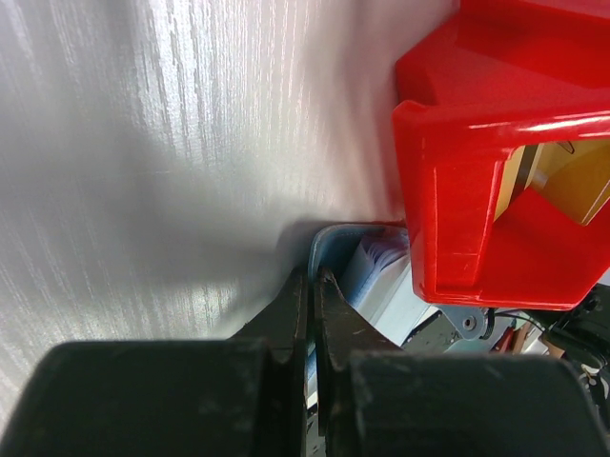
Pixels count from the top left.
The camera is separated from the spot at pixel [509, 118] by 8.2 centimeters.
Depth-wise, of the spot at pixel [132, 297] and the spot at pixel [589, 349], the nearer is the spot at pixel [132, 297].
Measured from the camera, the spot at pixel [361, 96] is 11.5 centimeters away.
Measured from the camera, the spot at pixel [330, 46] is 9.6 centimeters away.
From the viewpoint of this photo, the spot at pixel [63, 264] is 8.2 centimeters away.
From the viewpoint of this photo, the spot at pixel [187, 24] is 7.1 centimeters away.
